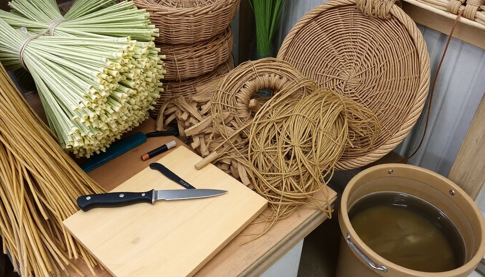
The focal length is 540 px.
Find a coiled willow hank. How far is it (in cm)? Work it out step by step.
Pixel: (303, 147)
Opposite edges: (261, 194), (345, 97)
Apparent size = √((345 - 261)² + (194 - 97)²) = 128 px
Physical size ≈ 19.5 cm
Distance = focal length · physical size / apparent size = 540 · 19.5 / 128 = 82.3 cm
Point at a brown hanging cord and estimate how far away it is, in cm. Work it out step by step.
Pixel: (433, 88)
Opposite edges: (406, 162), (459, 12)
Apparent size = √((459 - 406)² + (162 - 12)²) = 159 px
Physical size ≈ 28.1 cm
Distance = focal length · physical size / apparent size = 540 · 28.1 / 159 = 95.4 cm
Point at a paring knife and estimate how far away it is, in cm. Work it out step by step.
Pixel: (142, 197)
Opposite edges: (78, 202), (227, 191)
Apparent size = √((227 - 78)² + (202 - 191)²) = 149 px
Physical size ≈ 21.5 cm
Distance = focal length · physical size / apparent size = 540 · 21.5 / 149 = 77.9 cm
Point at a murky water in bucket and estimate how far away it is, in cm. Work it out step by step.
Pixel: (408, 232)
Opposite edges: (352, 206), (463, 258)
Apparent size = √((463 - 352)² + (258 - 206)²) = 123 px
Physical size ≈ 21.1 cm
Distance = focal length · physical size / apparent size = 540 · 21.1 / 123 = 92.6 cm
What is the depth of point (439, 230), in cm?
92.2
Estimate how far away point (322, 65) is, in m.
1.034
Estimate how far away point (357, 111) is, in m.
0.909
